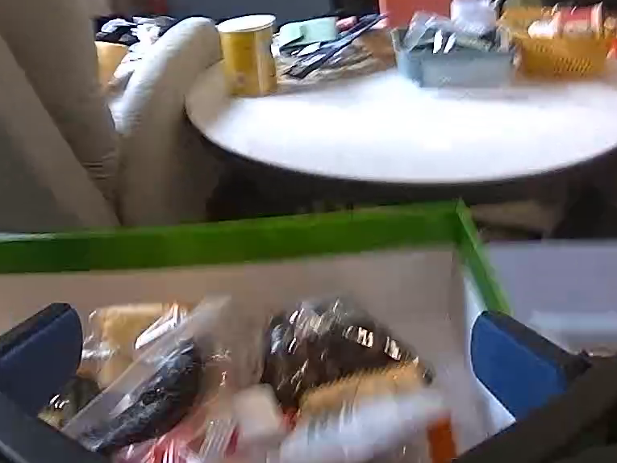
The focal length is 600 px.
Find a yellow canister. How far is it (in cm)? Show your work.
Position in the image: (245, 38)
Endpoints: (222, 56), (272, 55)
Span in the image = sqrt((272 - 222)^2 + (56 - 55)^2) = 50 px
True span ≈ 7.9 cm
Depth = focal length * true span / span in the image = 600 * 7.9 / 50 = 94.8 cm
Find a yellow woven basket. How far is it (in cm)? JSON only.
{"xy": [545, 56], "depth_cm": 88.3}
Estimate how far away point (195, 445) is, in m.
0.168
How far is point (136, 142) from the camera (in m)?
0.821
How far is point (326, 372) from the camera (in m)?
0.233
